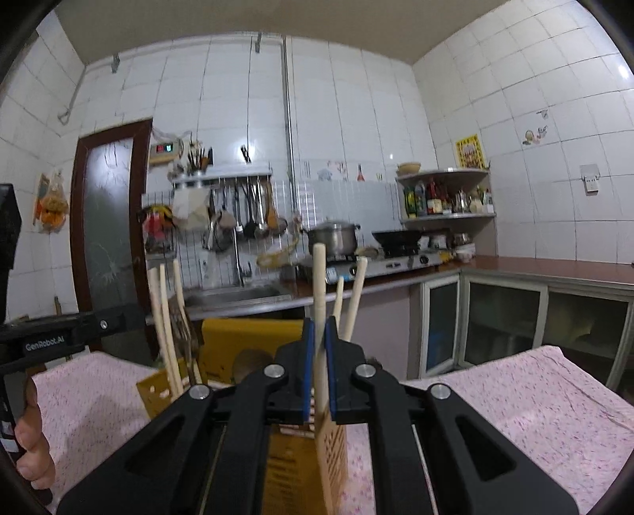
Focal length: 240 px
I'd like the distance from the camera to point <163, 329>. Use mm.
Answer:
179 mm
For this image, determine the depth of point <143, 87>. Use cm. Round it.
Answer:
105 cm
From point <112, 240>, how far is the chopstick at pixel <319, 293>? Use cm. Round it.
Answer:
160 cm
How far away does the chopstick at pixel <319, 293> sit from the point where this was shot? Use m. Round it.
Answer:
0.14 m
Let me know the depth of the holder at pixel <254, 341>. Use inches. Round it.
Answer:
7 in
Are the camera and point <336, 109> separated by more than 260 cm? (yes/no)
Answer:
no
